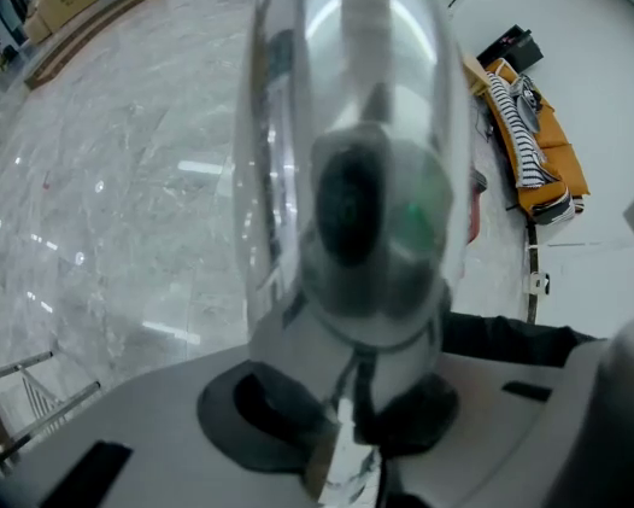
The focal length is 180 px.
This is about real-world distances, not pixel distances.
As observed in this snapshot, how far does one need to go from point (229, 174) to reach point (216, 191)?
3.49 inches

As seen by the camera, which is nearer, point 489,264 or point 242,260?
point 242,260

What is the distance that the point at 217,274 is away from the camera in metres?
0.637

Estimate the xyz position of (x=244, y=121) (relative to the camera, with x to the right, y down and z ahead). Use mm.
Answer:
(-336, -602, 689)

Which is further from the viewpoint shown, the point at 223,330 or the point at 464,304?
the point at 464,304

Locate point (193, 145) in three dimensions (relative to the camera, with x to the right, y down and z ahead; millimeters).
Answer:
(-540, -468, 635)

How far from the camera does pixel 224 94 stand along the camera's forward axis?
26.32 inches

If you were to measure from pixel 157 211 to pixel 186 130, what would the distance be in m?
0.390

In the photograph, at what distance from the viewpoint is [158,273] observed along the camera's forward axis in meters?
0.586

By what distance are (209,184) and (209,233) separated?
8.05 inches

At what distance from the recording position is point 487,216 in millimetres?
987

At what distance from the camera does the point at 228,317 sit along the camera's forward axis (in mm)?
631

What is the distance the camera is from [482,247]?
3.096 feet

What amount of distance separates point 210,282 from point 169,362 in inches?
15.43

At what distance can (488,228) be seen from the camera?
0.979m

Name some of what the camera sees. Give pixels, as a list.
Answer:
- chrome tube (348,123)

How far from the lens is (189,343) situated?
0.591 meters
